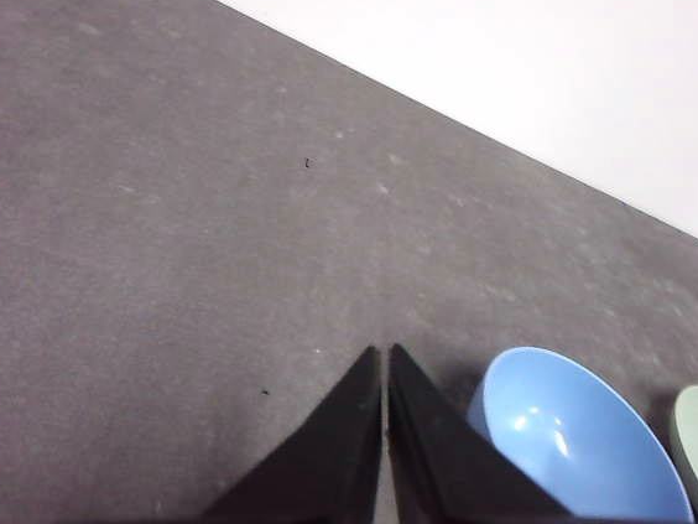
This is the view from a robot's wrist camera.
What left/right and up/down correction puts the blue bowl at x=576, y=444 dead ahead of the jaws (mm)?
About 119 mm to the right and 183 mm down.
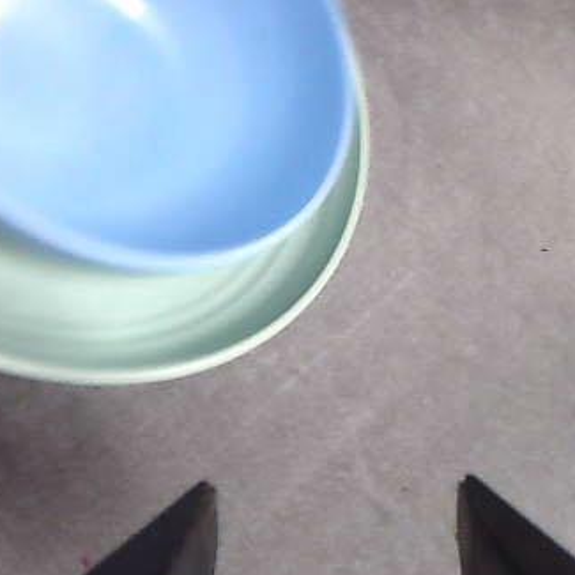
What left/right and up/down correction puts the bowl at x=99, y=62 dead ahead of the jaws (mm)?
About 84 mm to the left and 54 mm up.
